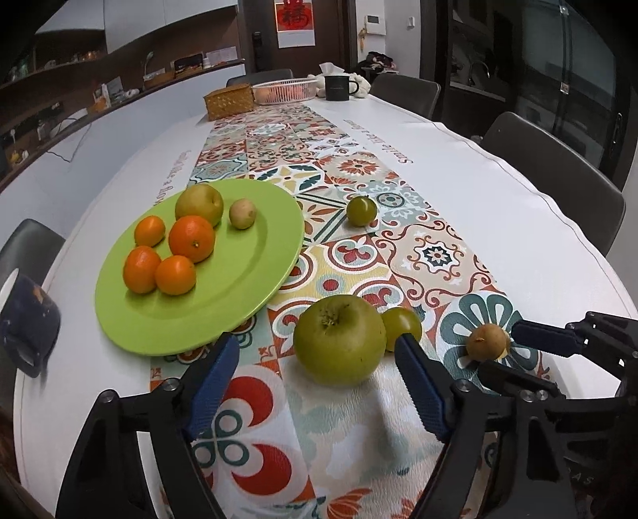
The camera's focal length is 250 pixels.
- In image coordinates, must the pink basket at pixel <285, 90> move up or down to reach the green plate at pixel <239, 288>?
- Down
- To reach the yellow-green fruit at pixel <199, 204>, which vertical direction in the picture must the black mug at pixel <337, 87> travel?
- Down
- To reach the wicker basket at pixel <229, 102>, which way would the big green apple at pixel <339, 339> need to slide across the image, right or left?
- Left
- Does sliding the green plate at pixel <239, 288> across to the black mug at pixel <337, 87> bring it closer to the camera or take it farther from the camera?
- Farther
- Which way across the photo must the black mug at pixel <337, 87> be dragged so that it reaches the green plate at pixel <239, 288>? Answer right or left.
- Left
